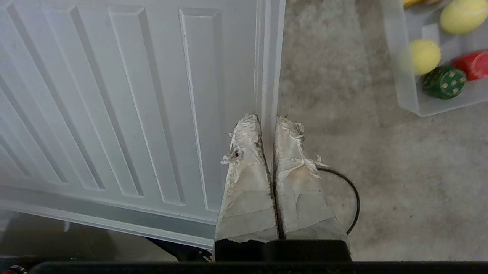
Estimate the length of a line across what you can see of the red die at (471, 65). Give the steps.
Physical size ~ 4.7 cm
Endpoints: (469, 53), (475, 79)
Size in the image = sqrt((475 - 469)**2 + (79 - 53)**2) = 27 px
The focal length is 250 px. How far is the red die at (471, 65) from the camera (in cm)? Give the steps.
Depth = focal length * physical size / size in the image = 250 * 4.7 / 27 = 43.5 cm
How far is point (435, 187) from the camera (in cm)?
52.8
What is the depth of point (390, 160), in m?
0.518
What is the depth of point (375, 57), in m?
0.480
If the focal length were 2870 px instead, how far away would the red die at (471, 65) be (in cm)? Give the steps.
Depth = focal length * physical size / size in the image = 2870 * 4.7 / 27 = 499.6 cm
